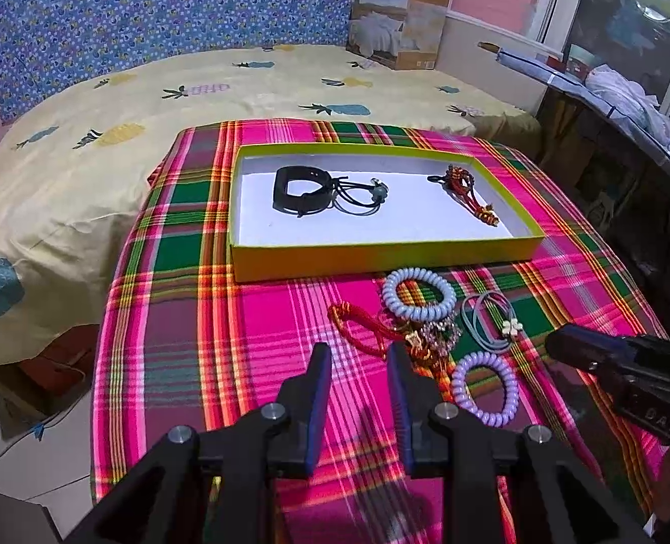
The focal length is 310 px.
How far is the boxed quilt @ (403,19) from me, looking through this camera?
About 1010 millimetres.
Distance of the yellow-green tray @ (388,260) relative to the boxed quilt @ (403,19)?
About 1376 millimetres.
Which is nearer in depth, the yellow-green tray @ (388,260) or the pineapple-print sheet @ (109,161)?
The yellow-green tray.
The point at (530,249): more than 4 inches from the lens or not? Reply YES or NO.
YES.
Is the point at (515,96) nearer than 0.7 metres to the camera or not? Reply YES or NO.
NO.
